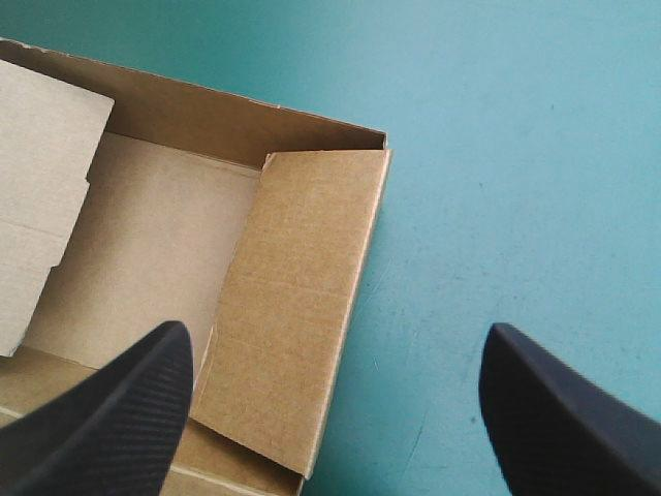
1. What is the depth gap between the gripper fingertips and the box at pixel column 228, row 216, along the approach direction only? Give it in centimetres.
27.2 centimeters
2. gripper to the box at pixel column 228, row 216: go left or go right?
left
